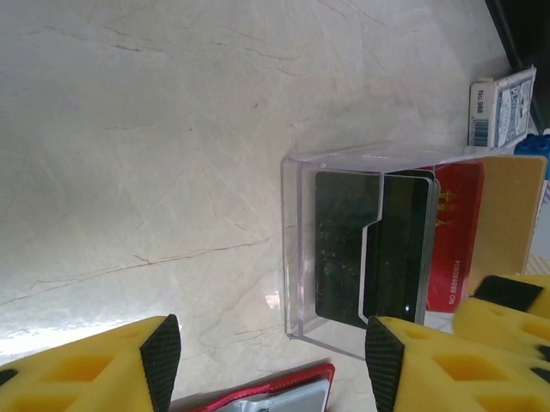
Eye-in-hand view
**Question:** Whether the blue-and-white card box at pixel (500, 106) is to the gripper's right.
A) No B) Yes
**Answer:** B) Yes

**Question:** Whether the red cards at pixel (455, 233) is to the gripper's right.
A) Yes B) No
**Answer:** A) Yes

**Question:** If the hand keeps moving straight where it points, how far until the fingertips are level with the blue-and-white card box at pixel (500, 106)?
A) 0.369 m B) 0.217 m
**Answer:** B) 0.217 m

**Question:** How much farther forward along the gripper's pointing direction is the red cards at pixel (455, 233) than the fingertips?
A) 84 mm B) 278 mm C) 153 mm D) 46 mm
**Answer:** A) 84 mm

